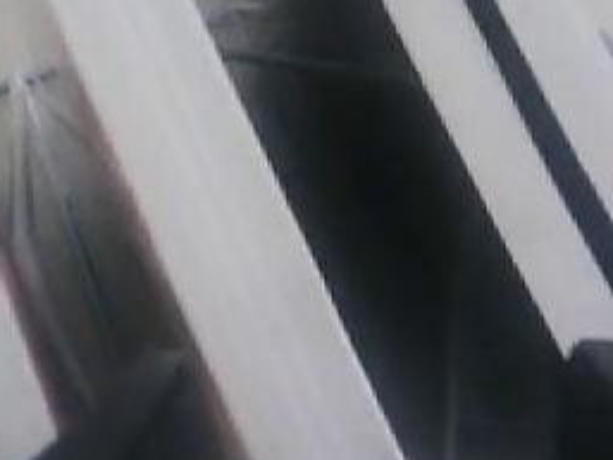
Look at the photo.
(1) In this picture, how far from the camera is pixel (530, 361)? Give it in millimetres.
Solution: 163 millimetres
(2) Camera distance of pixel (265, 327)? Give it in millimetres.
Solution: 144 millimetres
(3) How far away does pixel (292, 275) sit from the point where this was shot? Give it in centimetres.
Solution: 15 centimetres
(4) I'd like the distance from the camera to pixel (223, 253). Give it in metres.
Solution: 0.15 metres
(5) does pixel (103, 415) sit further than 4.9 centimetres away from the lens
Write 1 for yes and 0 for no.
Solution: 1
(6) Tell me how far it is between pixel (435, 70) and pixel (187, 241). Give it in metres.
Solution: 0.04 metres
